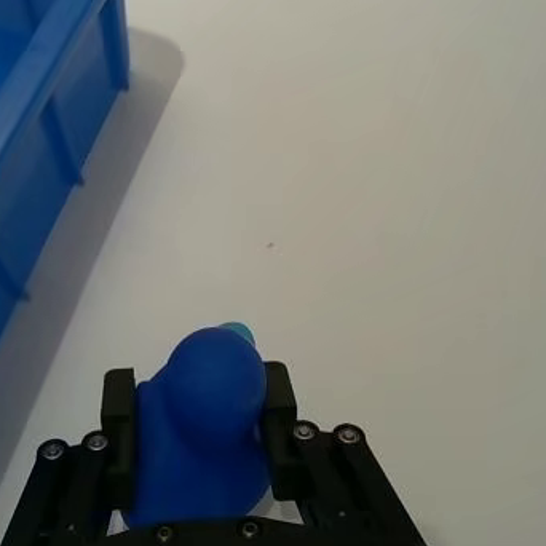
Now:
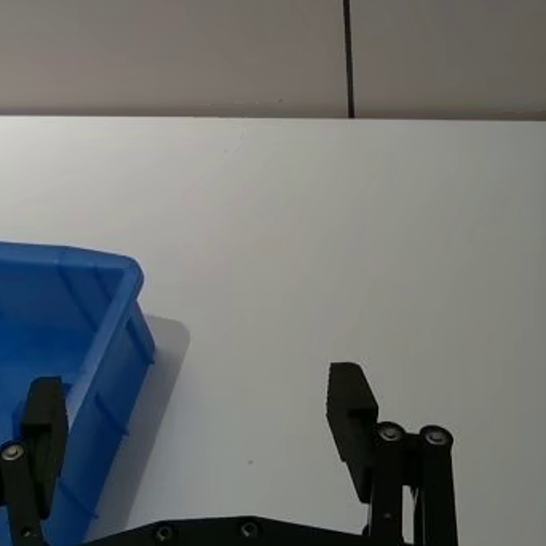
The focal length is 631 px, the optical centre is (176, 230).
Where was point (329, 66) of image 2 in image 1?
out of view
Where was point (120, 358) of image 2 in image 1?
[88, 58]
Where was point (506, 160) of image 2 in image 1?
out of view
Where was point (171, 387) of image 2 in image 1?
[151, 127]
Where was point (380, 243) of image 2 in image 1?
out of view
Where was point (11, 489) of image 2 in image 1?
on the gripper
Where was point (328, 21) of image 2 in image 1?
out of view
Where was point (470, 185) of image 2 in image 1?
out of view
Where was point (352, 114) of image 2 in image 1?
out of view
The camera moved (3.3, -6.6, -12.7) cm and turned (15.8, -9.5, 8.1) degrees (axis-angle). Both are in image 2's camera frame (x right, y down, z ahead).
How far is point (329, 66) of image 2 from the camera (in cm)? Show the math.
Same point in image 1: out of view, so can't triangulate
Depth by eye ≈ 48.4 cm
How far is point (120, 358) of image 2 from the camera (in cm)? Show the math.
Same point in image 1: (88, 58)
Lens distortion: small
Without the rotation = (88, 58) rotated by (-15.8, 9.5, -8.1) degrees = (184, 243)
Shift in y = 243 − 358 = -115 px
Pixels from centre = 243 − 230 = 13 px
Depth = (focal length × move down − pixels from centre × move ahead) / shift = (631 × (-6.6) − 13 × (-12.7)) / (-115) = (-4164.6 − (-165.1)) / (-115) = -3999.5 / (-115) = 34.8 cm
